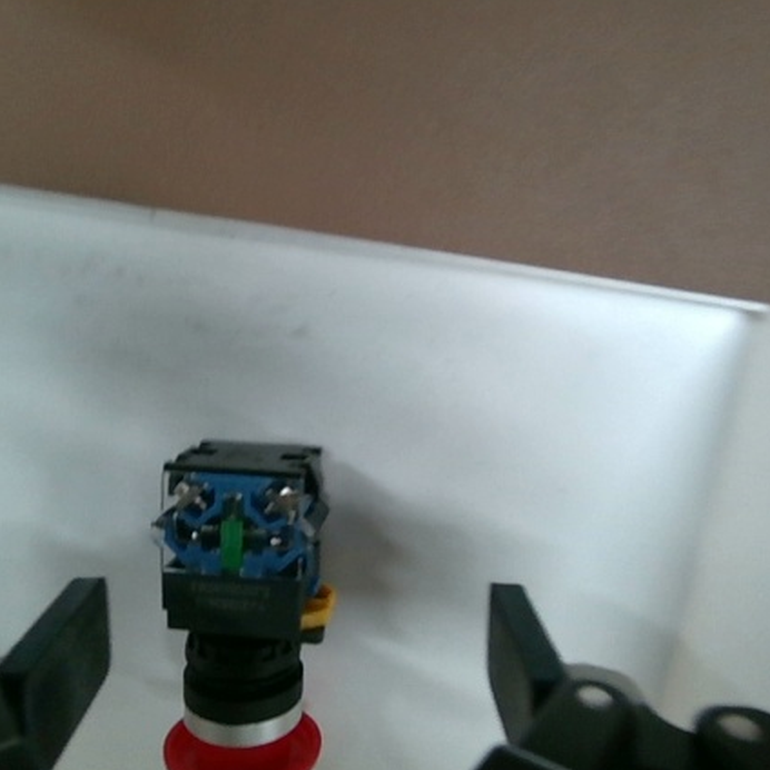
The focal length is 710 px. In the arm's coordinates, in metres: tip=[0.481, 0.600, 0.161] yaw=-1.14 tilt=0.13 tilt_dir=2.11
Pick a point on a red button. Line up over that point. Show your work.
Red button: at (240, 543)
Going straight down, the gripper lands at: (303, 601)
Offset right in the image ≈ -0.014 m
Offset up in the image ≈ 0.014 m
Image right, in the arm's axes = (cos(yaw), sin(yaw)) = (cos(-1.14), sin(-1.14)) = (0.418, -0.909)
Image up, in the arm's axes = (-sin(yaw), cos(yaw)) = (0.909, 0.418)
Move = offset right × image right + offset up × image up = -0.014 × (0.418, -0.909) + 0.014 × (0.909, 0.418) = (0.007, 0.019) m
Target = tip + move = (0.481, 0.600) + (0.007, 0.019) = (0.488, 0.619) m
Length of the move = √(0.007² + 0.019²) = 0.02025 m
Lined up already (within 0.02 m)? 0.02025 ≥ 0.02, so no
